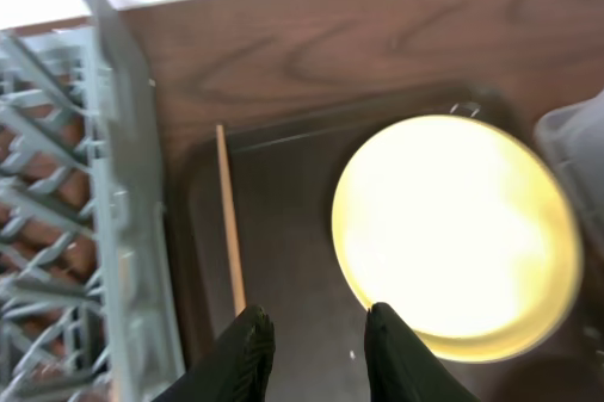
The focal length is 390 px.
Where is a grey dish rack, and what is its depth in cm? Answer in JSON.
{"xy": [53, 328], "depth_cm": 24.9}
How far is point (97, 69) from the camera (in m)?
0.23
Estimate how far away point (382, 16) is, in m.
0.38
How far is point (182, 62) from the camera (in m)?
0.35
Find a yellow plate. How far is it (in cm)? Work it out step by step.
Position in the image: (456, 241)
Edges: (350, 162), (568, 310)
Size in the image = sqrt((568 - 350)**2 + (310 - 162)**2) = 263 px
Real size ~ 18.9 cm
Depth = focal length * real size / size in the image = 390 * 18.9 / 263 = 28.0 cm
